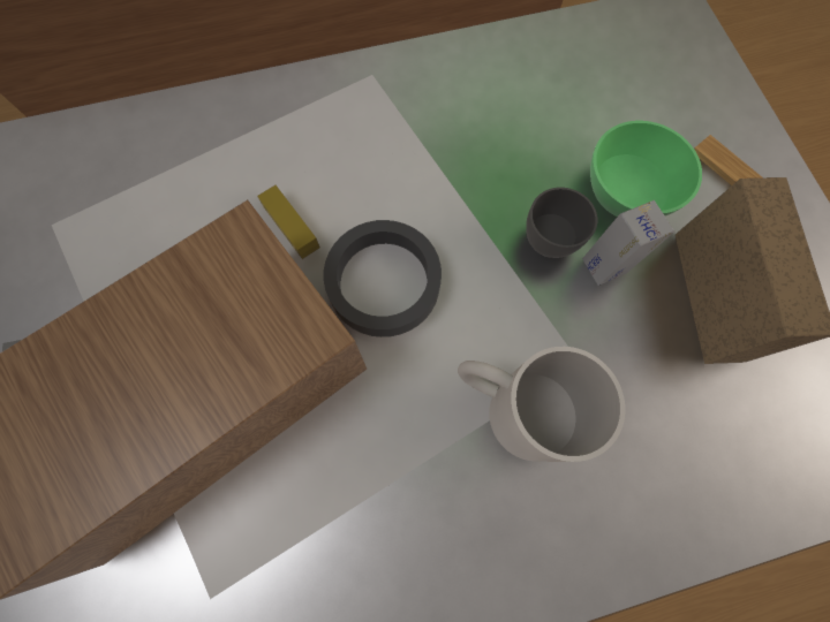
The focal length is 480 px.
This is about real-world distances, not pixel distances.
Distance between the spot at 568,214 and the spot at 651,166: 4.3 in
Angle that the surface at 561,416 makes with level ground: 0°
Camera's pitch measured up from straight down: 18°
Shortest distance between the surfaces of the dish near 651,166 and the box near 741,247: 0.5 in
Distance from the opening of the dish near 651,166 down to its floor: 1.3 in
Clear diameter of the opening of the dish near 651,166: 3.6 in
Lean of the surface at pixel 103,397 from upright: 90°
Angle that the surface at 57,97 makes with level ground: 90°
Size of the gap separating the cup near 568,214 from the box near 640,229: 0.2 in
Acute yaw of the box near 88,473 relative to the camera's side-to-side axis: 38°
